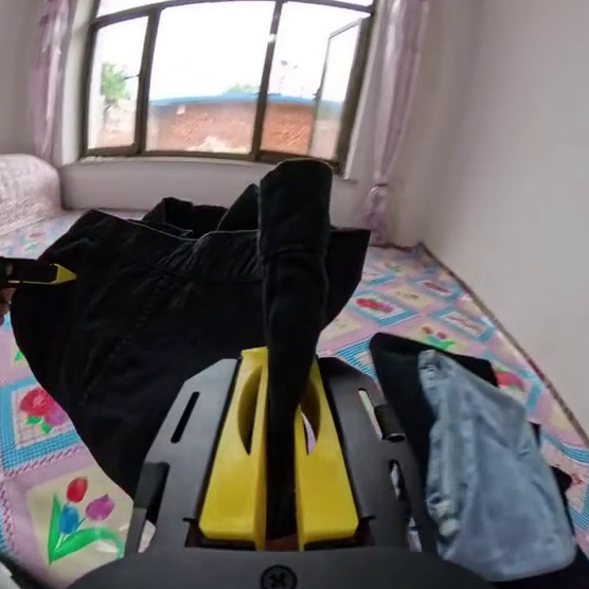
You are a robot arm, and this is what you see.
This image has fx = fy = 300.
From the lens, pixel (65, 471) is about 43.0 centimeters away.
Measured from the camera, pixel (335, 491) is 6.0 centimeters away.
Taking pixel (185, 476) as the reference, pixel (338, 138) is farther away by 214.1 centimeters.
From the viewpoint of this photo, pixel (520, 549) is 27.5 centimeters away.
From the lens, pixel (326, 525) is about 5.2 centimeters away.
